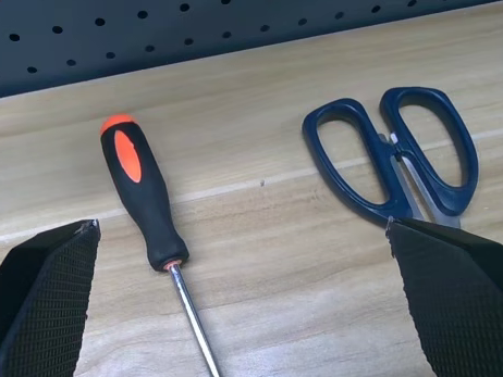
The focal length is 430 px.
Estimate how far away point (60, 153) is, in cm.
25.4
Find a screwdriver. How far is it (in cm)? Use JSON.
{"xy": [135, 172], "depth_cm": 22.7}
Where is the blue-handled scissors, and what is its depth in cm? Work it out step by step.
Position in the image: (446, 201)
Opposite edges: (313, 156), (477, 156)
Span in the image = 477 − 313 = 164 px
Real span ≈ 9.0 cm
Distance from the camera = focal length × real span ÷ span in the image = 430 × 9.0 ÷ 164 = 23.6 cm
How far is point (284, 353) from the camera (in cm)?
19.3
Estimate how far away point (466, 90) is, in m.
0.256
